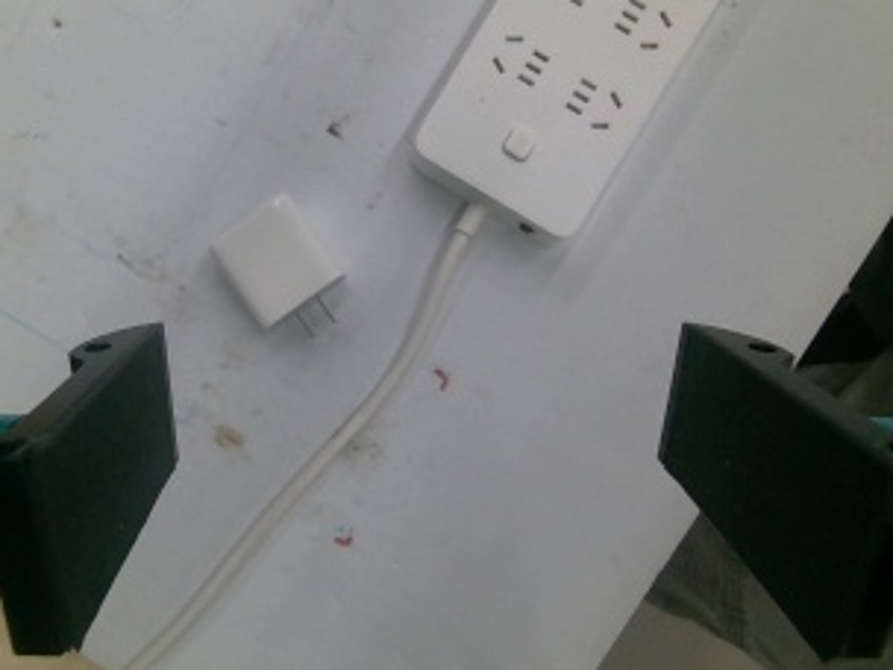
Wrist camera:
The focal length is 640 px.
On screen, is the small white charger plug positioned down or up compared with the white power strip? down
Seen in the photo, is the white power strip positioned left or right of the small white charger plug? right
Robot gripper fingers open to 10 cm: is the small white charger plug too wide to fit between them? no
